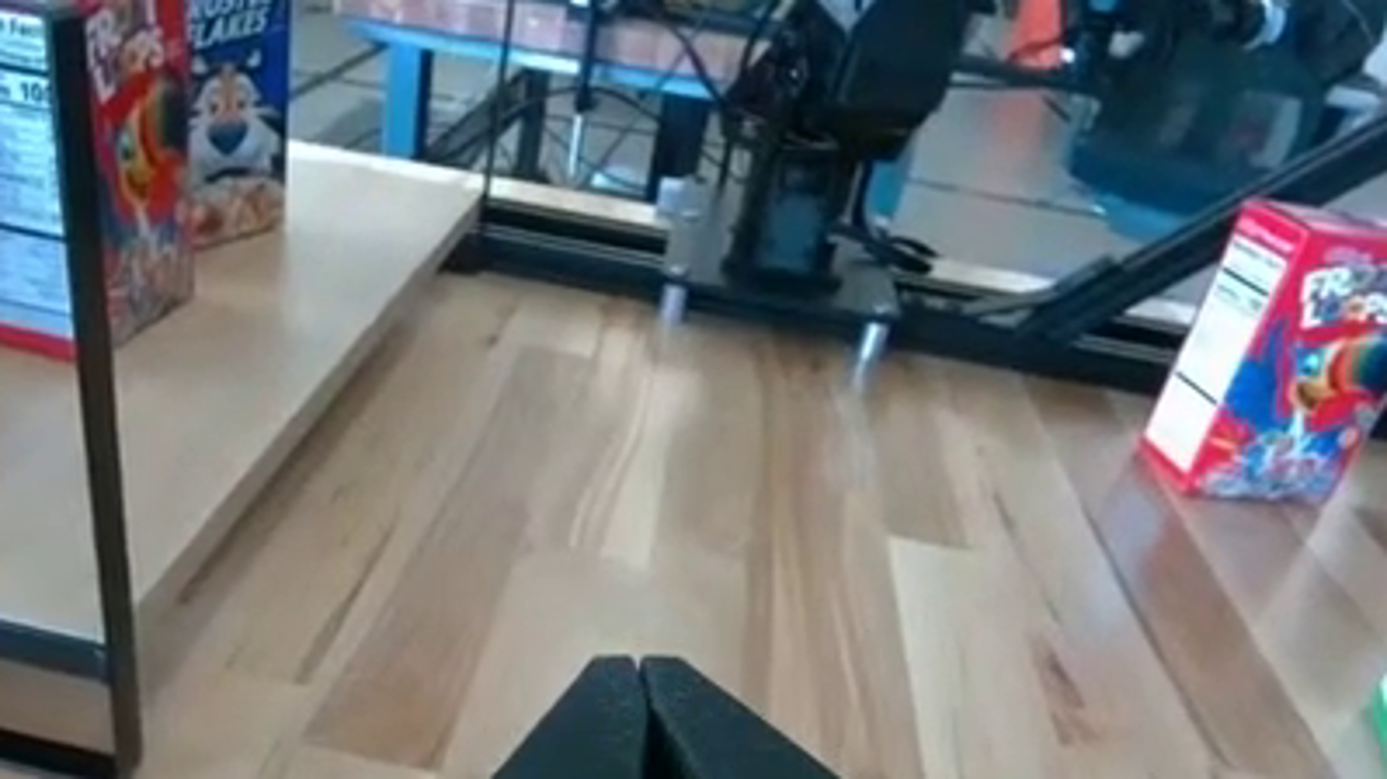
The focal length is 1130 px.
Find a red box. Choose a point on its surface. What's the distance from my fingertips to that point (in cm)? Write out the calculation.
Where the fingertips would meet: at (650, 714), depth ≈ 11.0 cm
Red box: at (1329, 283), depth ≈ 44.6 cm
Ahead = object depth - fingertip depth = 44.6 - 11.0 = 33.6 cm
Right of the fingertips ≈ 30.3 cm
Down from the fingertips ≈ -11.2 cm
Total distance = sqrt(ahead^2 + right^2 + down^2) = sqrt(33.6^2 + 30.3^2 + (-11.2)^2) = 46.6 cm
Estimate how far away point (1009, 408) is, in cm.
55.2
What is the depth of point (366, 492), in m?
0.413
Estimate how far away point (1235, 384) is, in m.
0.471
